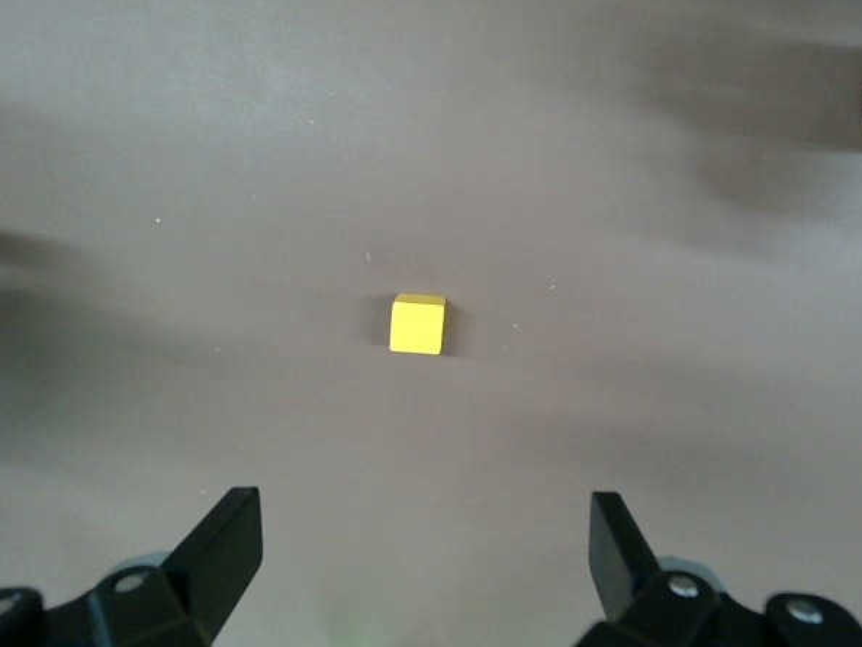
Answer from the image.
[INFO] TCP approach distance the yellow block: 381 mm
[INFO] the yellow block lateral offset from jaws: 34 mm to the left
